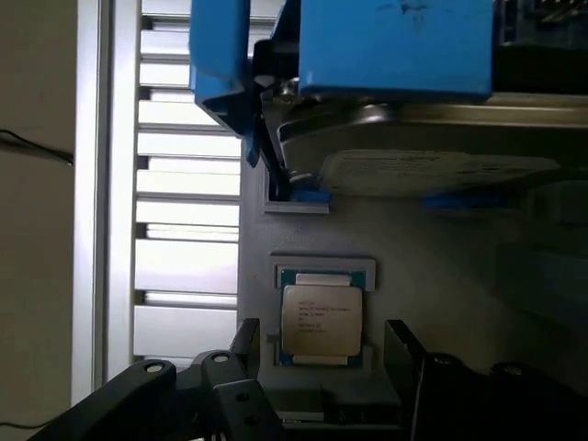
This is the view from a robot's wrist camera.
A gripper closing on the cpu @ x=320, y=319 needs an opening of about 42 mm.
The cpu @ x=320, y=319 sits 186 mm from the camera.
